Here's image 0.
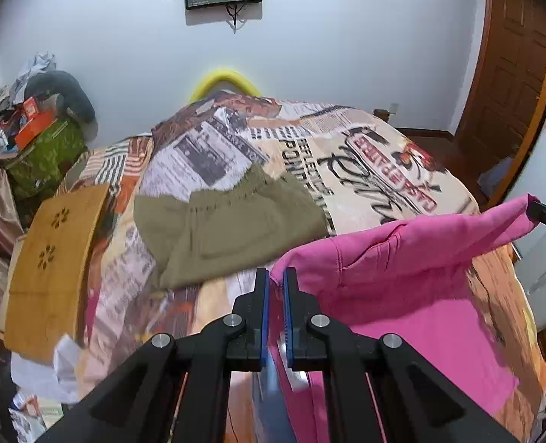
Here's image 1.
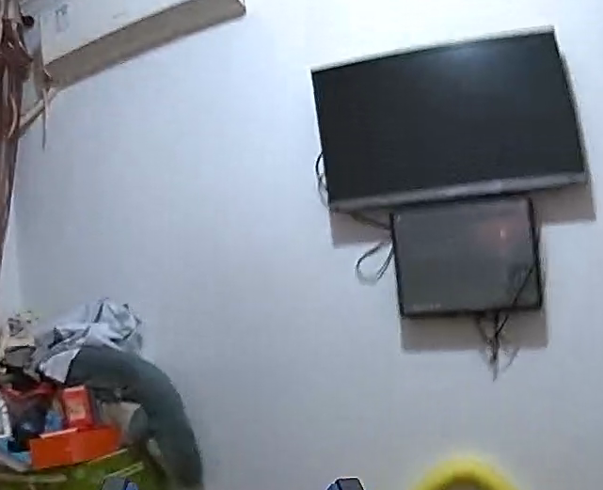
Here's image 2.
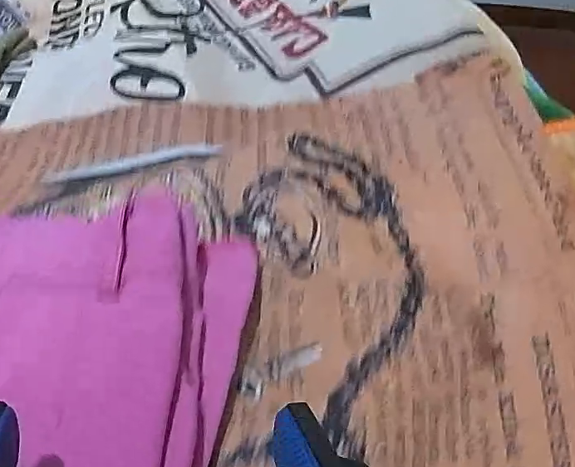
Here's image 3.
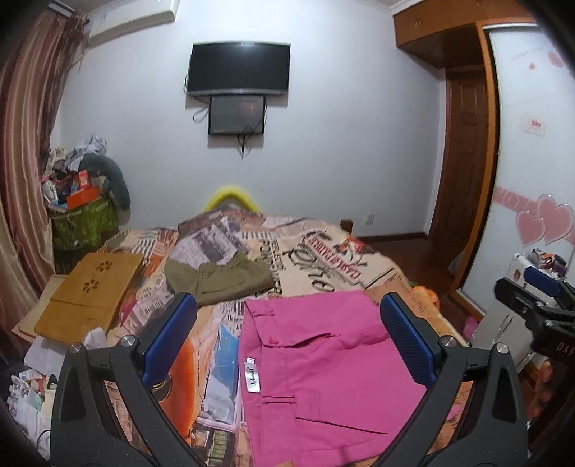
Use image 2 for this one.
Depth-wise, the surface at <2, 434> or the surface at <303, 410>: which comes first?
the surface at <2, 434>
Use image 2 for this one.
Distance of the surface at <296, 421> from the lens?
10.3 cm
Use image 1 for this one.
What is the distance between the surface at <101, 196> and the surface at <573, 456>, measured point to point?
181.9 cm
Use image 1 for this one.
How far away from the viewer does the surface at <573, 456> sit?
141.7 cm
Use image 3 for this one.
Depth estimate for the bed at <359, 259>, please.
71.5 cm
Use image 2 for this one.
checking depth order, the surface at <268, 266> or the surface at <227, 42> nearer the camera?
the surface at <268, 266>
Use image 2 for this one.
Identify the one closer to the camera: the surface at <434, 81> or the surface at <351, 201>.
the surface at <351, 201>
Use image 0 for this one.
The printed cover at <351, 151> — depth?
51.7 cm
